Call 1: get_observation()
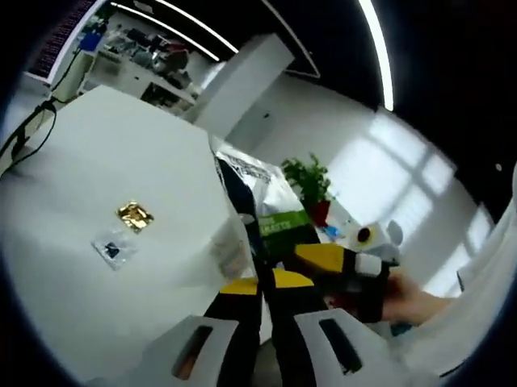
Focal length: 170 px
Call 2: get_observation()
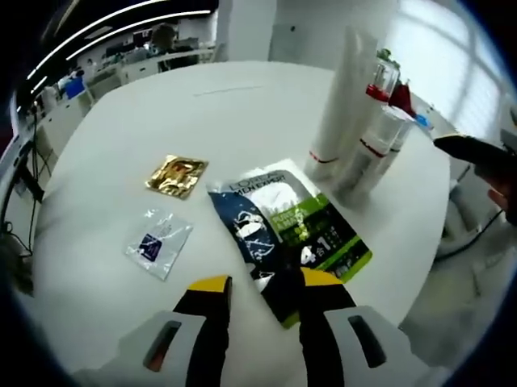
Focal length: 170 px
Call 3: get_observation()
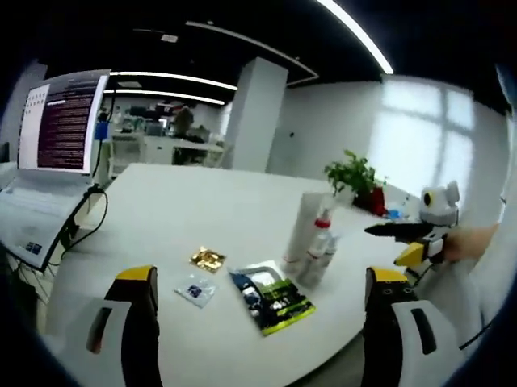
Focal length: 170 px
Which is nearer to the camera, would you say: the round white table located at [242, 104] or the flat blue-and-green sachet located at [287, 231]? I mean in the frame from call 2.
the flat blue-and-green sachet
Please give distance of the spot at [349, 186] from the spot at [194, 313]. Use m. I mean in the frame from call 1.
approximately 2.6 m
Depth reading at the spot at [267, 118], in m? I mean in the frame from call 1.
approximately 3.5 m
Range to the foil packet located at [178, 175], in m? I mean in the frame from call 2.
approximately 0.2 m
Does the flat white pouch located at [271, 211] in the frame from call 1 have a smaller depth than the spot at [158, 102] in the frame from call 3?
yes
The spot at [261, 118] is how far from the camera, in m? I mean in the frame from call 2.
approximately 0.3 m
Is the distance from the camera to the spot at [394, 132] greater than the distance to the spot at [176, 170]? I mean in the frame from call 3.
yes
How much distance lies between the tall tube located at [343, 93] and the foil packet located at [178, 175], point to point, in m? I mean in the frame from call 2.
approximately 0.2 m
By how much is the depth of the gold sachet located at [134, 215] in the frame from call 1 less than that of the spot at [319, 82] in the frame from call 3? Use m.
2.7 m
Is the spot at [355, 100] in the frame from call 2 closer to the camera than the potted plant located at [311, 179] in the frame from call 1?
yes
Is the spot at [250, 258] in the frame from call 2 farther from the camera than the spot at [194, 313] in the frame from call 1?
no
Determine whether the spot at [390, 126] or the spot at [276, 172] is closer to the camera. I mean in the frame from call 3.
the spot at [390, 126]
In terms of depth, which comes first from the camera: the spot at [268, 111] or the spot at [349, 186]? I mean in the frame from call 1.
the spot at [349, 186]
